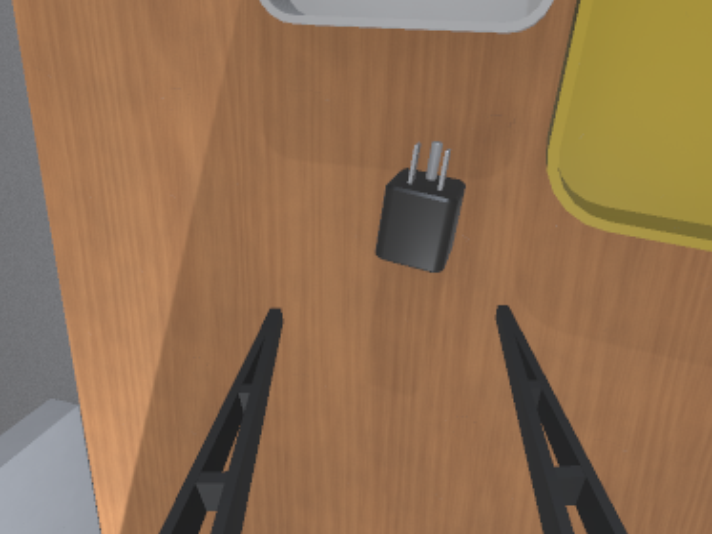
Query: Compute the depth of the charger at 420,214 in camera coordinates. Tell me briefly.
Result: Roughly 20.6 cm from the viewpoint.
Query: Does the spot at 335,325 lie closer than 30 cm to the tips of the claw?
Result: yes
Query: left or right of the gripper, the charger at 420,214? Answer in a sentence.
Result: That's right.
